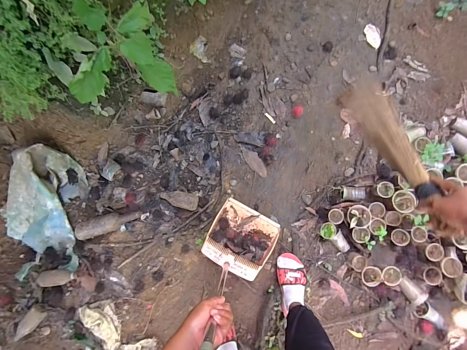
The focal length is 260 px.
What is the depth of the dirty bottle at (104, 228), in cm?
118.0
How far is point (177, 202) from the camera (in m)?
1.15
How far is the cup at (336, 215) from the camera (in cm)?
113.2
